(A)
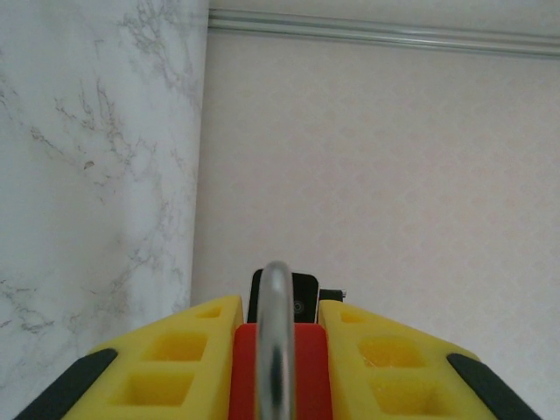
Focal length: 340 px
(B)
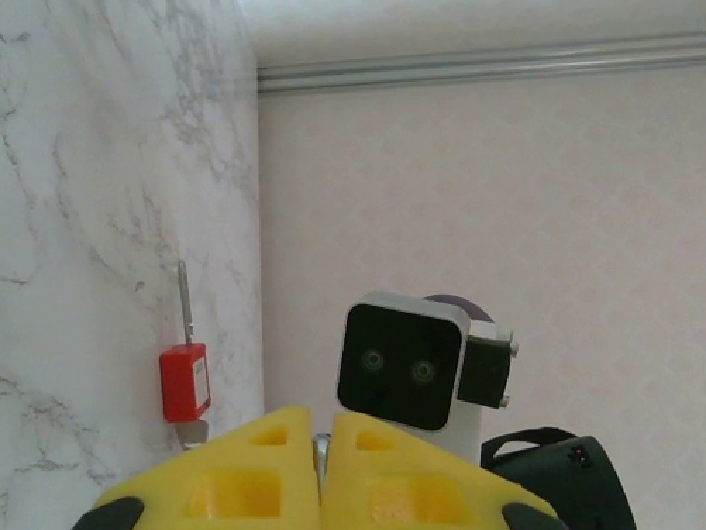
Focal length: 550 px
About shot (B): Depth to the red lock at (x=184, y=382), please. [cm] 34.8 centimeters
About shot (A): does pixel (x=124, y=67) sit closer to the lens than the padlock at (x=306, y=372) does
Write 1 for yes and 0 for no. 0
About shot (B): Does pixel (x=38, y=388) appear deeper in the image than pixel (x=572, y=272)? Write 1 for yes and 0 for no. 0
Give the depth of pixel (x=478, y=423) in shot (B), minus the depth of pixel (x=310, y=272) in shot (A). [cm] -53.2 centimeters
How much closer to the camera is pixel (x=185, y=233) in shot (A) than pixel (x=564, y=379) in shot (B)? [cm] 19.7 centimeters
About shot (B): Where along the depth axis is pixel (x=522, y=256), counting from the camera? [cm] 80.2 centimeters
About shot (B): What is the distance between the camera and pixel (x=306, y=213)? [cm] 81.3 centimeters
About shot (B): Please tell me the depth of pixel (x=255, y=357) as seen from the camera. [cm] 67.2 centimeters
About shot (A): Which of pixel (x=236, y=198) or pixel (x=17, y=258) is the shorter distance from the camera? Pixel (x=17, y=258)
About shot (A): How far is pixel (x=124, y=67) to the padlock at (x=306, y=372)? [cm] 30.3 centimeters
